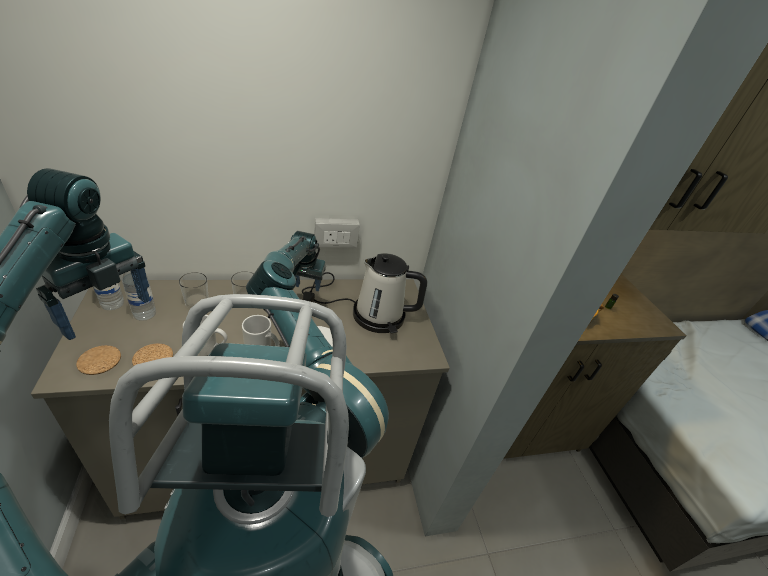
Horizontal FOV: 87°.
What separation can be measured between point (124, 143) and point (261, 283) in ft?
2.129

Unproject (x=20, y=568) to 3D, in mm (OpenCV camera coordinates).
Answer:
(-363, 280, 406)

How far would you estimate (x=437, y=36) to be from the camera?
3.579 ft

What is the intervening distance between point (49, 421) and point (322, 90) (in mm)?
1358

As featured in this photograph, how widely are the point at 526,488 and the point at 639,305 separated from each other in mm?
944

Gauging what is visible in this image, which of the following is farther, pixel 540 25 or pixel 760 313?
pixel 760 313

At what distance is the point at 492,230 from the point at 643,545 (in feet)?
5.298

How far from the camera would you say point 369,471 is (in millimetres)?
1609

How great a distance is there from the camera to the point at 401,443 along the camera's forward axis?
151.9 centimetres

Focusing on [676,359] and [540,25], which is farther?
[676,359]

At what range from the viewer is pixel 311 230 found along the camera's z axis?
139.0 centimetres

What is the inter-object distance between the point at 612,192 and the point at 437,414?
3.311 ft

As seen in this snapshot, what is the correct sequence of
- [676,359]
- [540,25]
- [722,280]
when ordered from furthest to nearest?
[722,280], [676,359], [540,25]

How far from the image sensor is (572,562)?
1.624 m

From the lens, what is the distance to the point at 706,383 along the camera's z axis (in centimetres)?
176.7

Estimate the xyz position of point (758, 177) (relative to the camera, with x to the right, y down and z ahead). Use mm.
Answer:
(1011, -298, 1096)

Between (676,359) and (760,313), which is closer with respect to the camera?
(676,359)

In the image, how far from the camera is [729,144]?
1.007 m

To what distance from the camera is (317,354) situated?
0.750 meters

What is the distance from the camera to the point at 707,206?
3.570ft

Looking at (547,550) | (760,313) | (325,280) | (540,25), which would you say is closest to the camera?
(540,25)

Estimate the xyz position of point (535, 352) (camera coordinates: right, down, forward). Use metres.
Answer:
(0.360, 0.153, 0.965)

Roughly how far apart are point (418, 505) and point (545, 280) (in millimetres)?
1247
